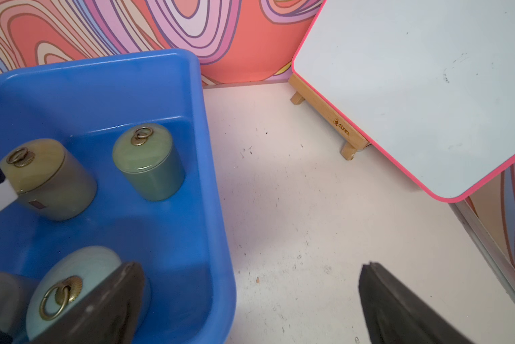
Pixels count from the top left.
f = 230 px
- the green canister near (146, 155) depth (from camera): 30 centimeters
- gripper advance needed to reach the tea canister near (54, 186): 18 centimeters
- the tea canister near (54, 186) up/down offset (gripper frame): 9 centimeters down
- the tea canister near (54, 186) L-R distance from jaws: 27 centimeters to the left
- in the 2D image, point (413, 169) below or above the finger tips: above
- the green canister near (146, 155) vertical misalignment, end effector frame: 6 centimeters down
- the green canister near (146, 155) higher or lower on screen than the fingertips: higher
